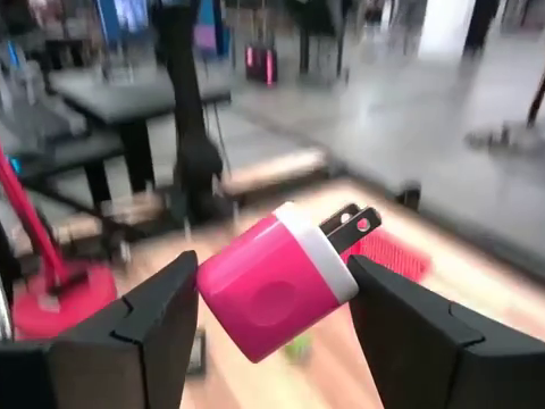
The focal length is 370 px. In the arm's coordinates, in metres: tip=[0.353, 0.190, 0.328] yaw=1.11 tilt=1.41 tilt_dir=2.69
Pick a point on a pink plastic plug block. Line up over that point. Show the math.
Pink plastic plug block: at (276, 282)
Going straight down, the gripper lands at: (276, 269)
Error right in the picture ~ -0.001 m
Error up in the picture ~ -0.016 m
Picture right, in the arm's axes = (cos(yaw), sin(yaw)) = (cos(1.11), sin(1.11)) = (0.445, 0.896)
Picture up, in the arm's axes = (-sin(yaw), cos(yaw)) = (-0.896, 0.445)
Move = error right * picture right + error up * picture up = -0.001 * (0.445, 0.896) + (-0.016) * (-0.896, 0.445) = (0.014, -0.008) m
Goal = tip + move = (0.353, 0.190) + (0.014, -0.008) = (0.367, 0.182) m
Length of the move = sqrt(0.014**2 + (-0.008)**2) = 0.016 m
Lined up to begin with (within 0.02 m)? 0.016 < 0.02, so yes
